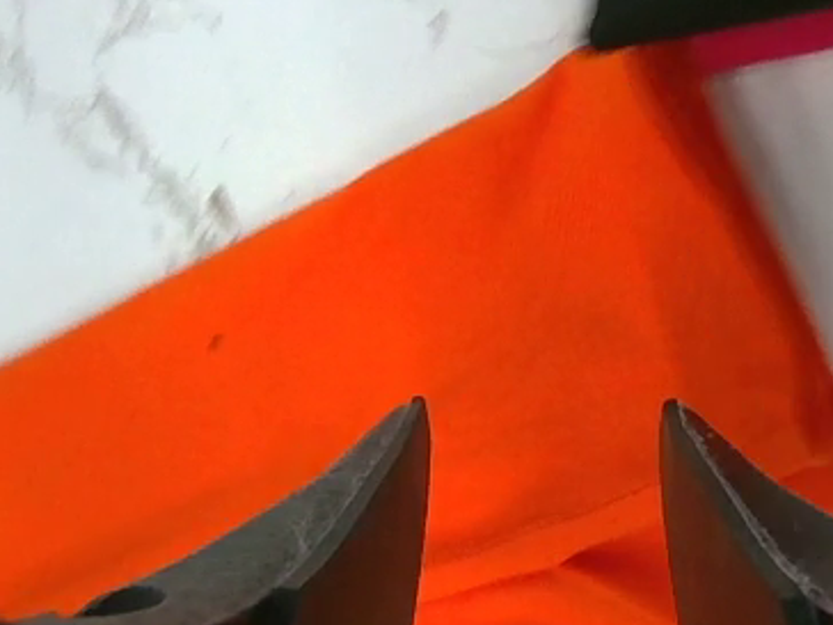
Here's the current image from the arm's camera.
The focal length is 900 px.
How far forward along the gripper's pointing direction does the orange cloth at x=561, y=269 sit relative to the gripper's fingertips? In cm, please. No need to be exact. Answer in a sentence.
Measured along the approach axis, the fingertips are short of the orange cloth at x=561, y=269 by 8 centimeters.
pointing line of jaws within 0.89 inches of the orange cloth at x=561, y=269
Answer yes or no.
No.
